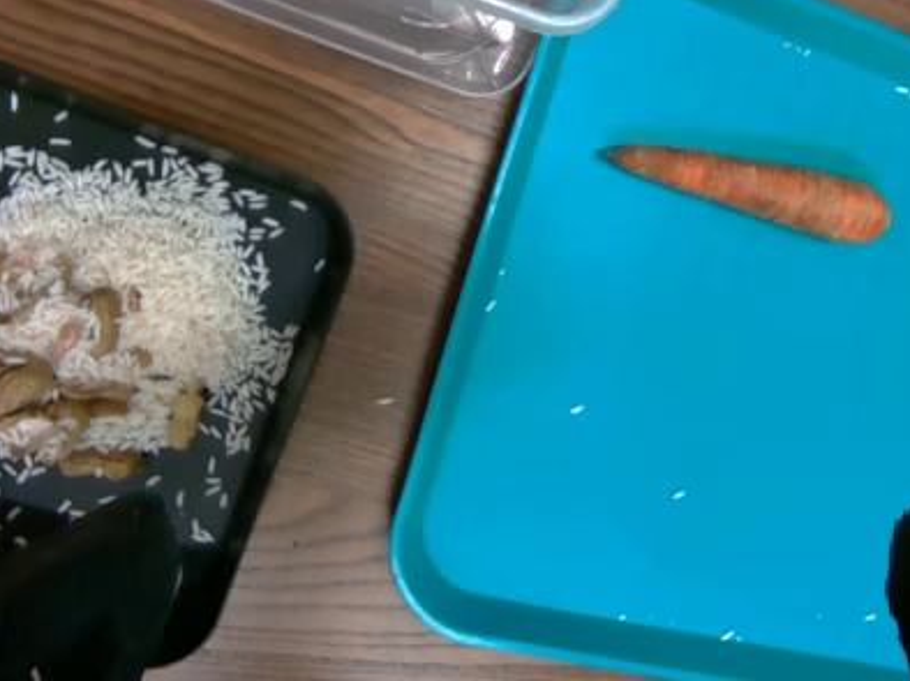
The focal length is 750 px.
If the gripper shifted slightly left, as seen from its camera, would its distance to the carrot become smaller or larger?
Larger.
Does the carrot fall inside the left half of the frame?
No.
